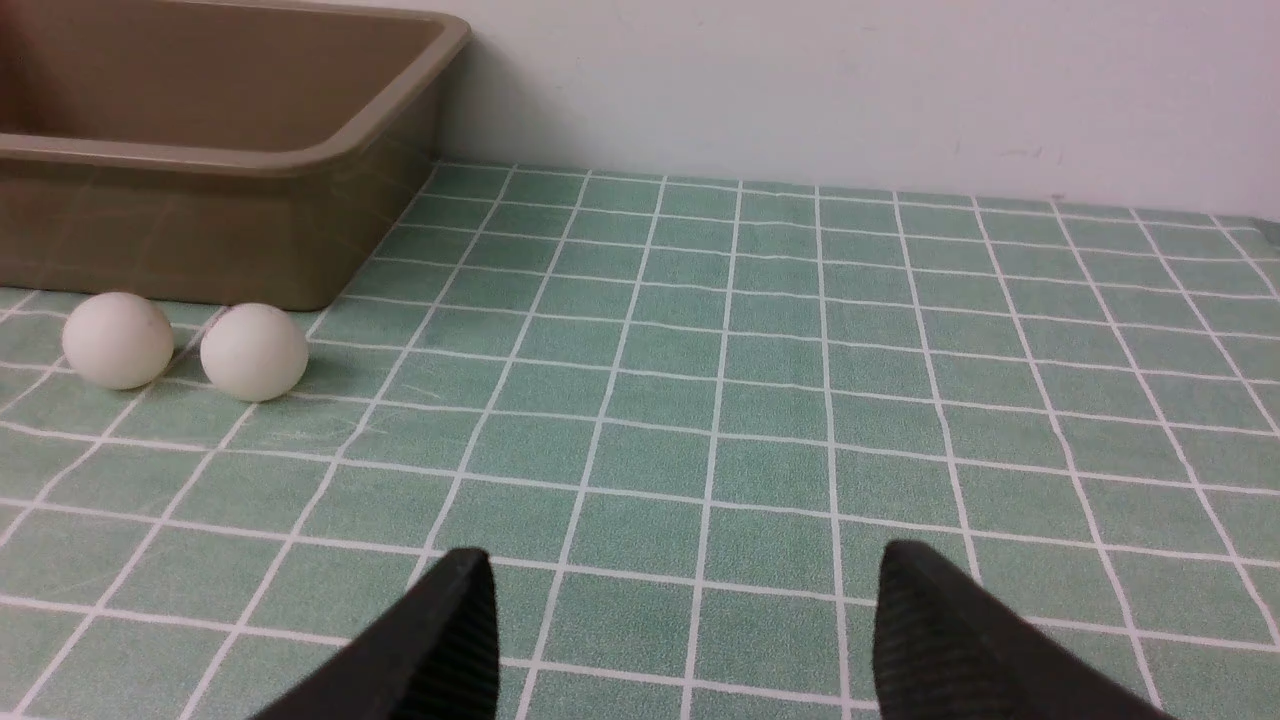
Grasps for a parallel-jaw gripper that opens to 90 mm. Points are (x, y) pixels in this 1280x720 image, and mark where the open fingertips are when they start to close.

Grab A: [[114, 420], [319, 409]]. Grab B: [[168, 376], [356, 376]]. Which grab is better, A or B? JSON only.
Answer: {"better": "B", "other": "slips"}

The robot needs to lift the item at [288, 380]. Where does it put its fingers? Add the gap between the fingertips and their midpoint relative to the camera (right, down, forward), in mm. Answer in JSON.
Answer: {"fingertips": [[182, 368], [343, 389]], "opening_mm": 70, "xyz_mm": [-164, 1, 376]}

